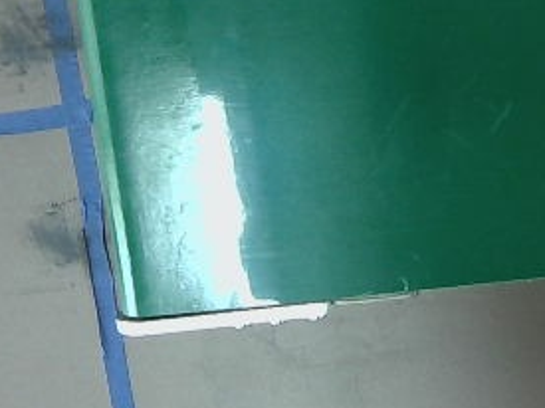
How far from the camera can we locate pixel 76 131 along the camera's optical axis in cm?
42.1

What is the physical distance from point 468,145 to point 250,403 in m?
0.175

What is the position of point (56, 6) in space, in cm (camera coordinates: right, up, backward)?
(-9.3, 8.6, -41.0)

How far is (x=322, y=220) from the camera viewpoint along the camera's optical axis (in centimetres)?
34.4

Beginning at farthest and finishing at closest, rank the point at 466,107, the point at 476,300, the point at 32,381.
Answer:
1. the point at 32,381
2. the point at 476,300
3. the point at 466,107

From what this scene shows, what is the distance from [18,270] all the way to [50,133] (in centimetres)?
6.5

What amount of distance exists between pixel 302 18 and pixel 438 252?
10.0cm

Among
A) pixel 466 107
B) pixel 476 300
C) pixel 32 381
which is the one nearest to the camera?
pixel 466 107

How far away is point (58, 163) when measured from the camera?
1.394ft

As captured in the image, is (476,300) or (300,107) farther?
(476,300)

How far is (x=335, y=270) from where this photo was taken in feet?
1.137

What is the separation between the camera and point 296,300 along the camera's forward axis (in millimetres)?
350

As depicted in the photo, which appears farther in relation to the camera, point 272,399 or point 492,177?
point 272,399

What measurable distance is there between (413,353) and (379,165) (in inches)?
4.83

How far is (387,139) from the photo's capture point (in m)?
0.335

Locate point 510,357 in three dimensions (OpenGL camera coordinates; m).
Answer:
(0.109, -0.071, -0.418)

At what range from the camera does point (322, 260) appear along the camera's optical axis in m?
0.346

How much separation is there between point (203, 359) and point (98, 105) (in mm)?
144

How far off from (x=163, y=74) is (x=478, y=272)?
13.7cm

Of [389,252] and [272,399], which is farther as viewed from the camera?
[272,399]

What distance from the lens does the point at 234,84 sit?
33.8cm

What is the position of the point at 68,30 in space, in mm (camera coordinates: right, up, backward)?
(-88, 76, -411)

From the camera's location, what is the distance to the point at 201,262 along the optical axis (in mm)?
352
